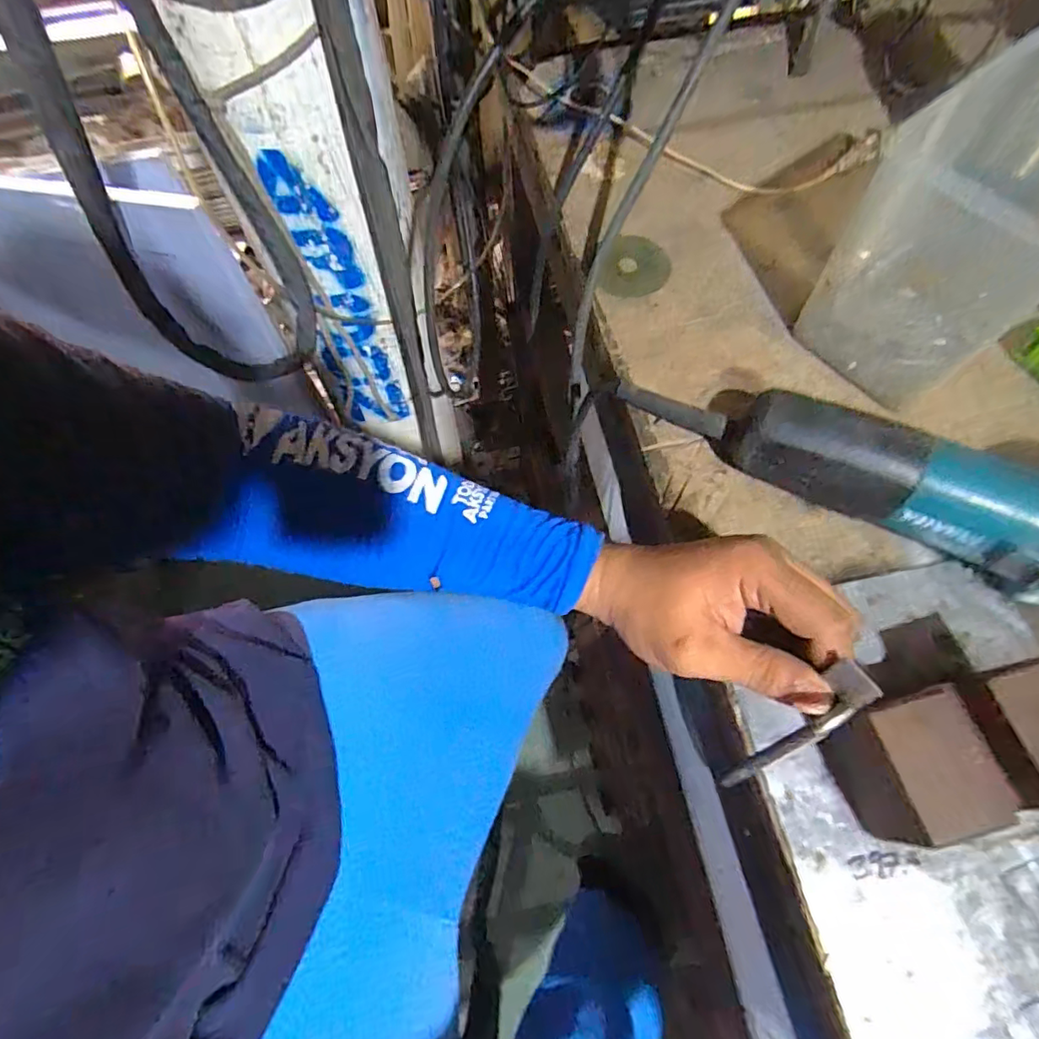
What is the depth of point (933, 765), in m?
0.265
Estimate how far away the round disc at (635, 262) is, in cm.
46.8
